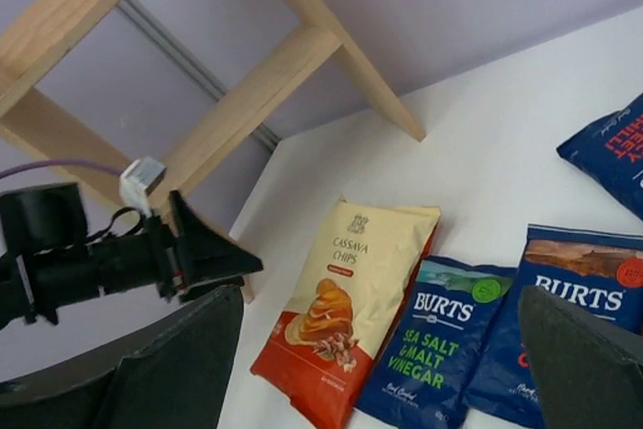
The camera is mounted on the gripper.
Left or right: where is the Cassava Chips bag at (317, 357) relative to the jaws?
left

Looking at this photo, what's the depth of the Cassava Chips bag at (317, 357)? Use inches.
22.6 inches

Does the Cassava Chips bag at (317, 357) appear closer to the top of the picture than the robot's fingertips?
no

